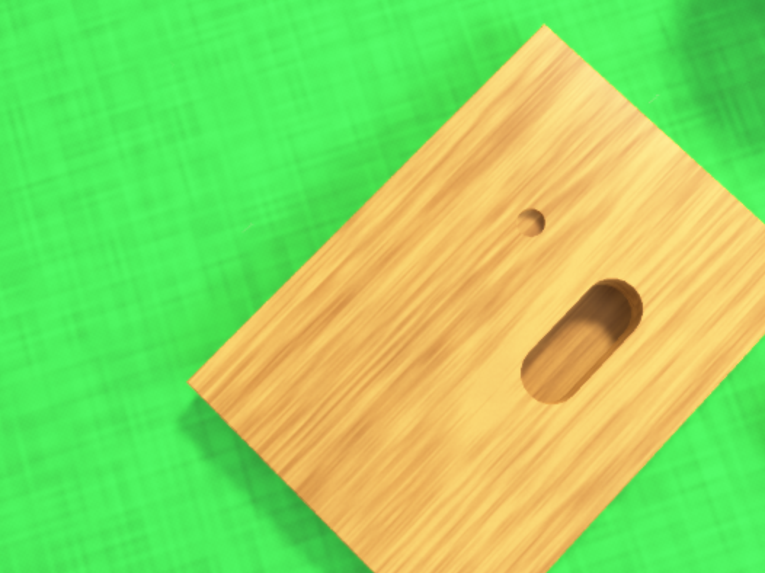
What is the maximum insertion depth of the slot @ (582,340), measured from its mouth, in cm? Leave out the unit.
2
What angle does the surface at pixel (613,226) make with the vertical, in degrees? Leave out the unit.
90
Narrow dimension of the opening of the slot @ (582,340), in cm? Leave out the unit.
2
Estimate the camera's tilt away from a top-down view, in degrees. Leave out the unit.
8
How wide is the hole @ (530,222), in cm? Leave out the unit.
1
